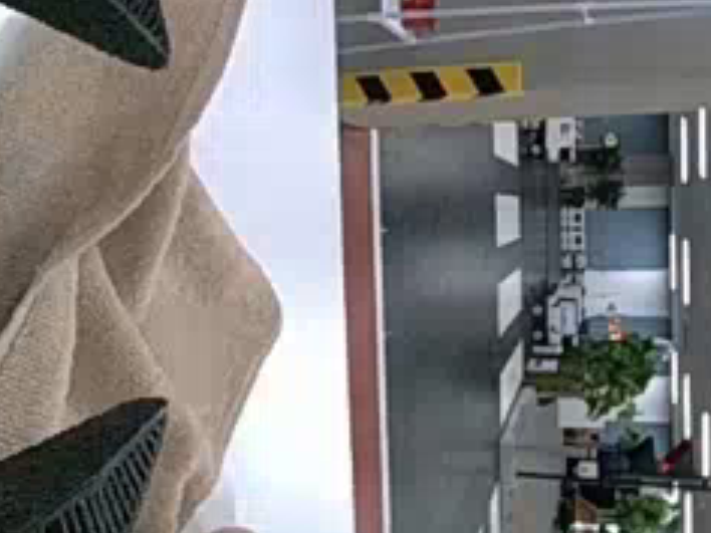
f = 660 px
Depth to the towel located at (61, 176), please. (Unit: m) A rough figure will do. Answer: 0.3m
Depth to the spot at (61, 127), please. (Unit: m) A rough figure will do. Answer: 0.3m
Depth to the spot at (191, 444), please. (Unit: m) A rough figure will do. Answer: 0.4m
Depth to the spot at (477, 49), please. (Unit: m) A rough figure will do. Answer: 2.0m
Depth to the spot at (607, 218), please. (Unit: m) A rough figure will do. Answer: 7.4m
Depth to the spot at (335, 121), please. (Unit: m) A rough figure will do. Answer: 0.6m
